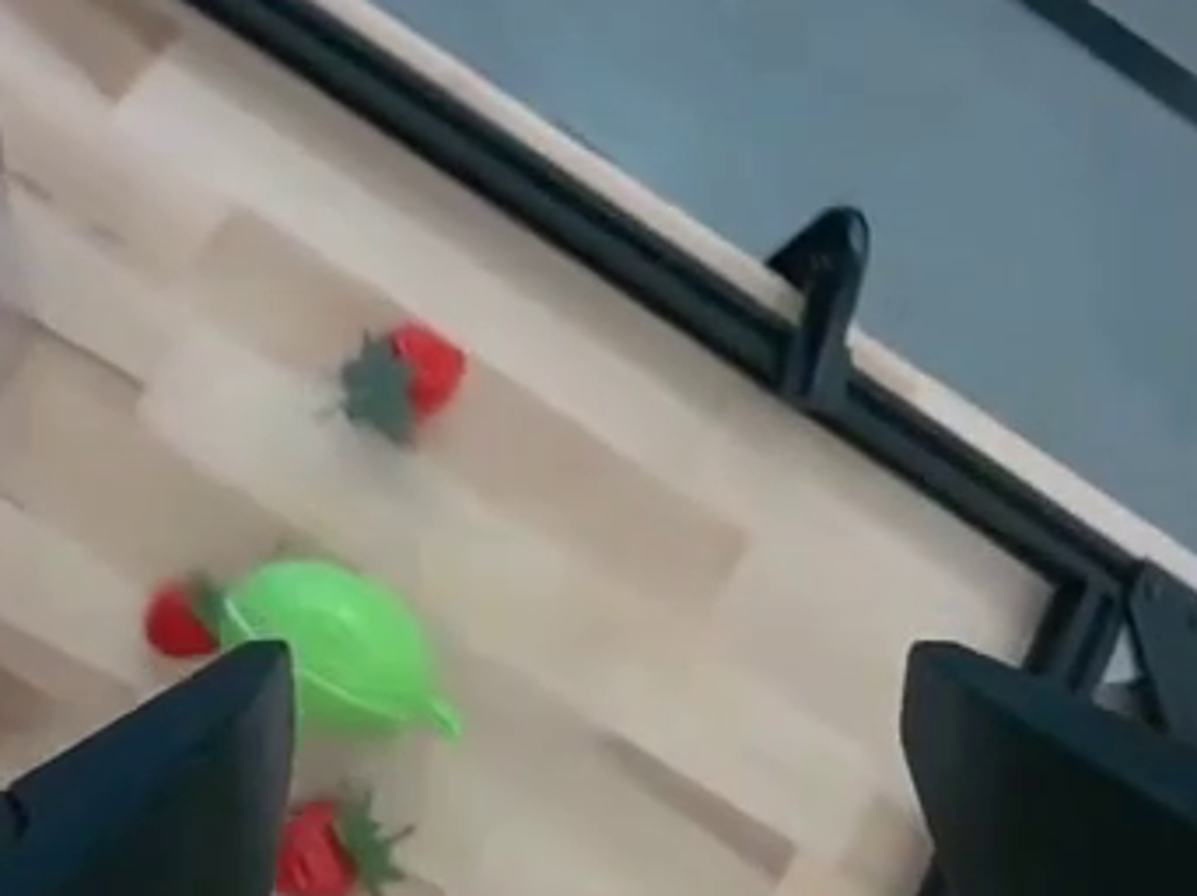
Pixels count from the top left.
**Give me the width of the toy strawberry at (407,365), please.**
3.4 cm

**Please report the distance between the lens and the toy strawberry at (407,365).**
37.8 cm

